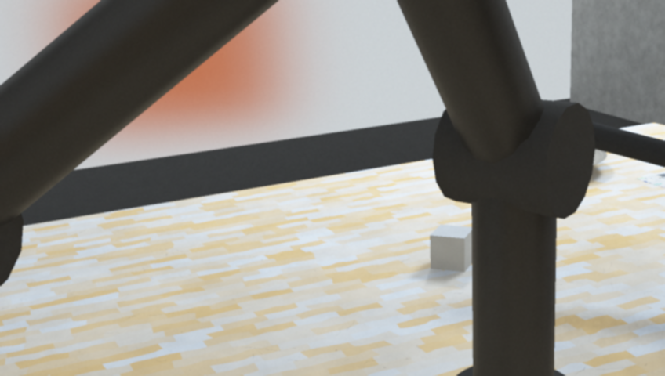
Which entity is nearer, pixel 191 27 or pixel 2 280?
pixel 191 27

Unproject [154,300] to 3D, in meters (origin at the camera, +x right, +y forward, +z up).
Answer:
(-0.155, 0.823, -0.098)

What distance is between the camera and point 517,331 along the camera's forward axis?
53.3cm

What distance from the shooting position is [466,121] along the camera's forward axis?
0.485 metres

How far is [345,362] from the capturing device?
691 mm

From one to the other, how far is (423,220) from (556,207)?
19.72 inches

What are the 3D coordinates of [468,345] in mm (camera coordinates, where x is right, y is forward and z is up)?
(102, 707, -118)

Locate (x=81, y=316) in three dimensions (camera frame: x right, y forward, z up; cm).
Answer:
(-21.2, 79.7, -10.8)

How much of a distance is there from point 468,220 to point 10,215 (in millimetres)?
644

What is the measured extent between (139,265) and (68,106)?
53.5 centimetres

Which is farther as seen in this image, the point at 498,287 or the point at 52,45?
the point at 498,287

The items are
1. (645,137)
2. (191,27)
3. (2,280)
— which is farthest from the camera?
(645,137)

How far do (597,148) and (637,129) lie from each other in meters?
0.592

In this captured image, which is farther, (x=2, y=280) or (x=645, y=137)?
(x=645, y=137)

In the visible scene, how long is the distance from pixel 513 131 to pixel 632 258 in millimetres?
430

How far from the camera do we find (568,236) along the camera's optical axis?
931 mm

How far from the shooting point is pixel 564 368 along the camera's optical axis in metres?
0.665

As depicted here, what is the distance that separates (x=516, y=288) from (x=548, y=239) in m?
0.033

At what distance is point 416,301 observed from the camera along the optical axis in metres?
0.792

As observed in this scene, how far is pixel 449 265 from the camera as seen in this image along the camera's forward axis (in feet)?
2.807

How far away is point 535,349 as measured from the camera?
0.538 m

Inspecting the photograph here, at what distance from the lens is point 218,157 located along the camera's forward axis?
5.173 metres

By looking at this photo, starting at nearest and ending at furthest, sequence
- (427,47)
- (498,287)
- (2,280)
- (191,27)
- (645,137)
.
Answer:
(191,27) < (2,280) < (427,47) < (498,287) < (645,137)
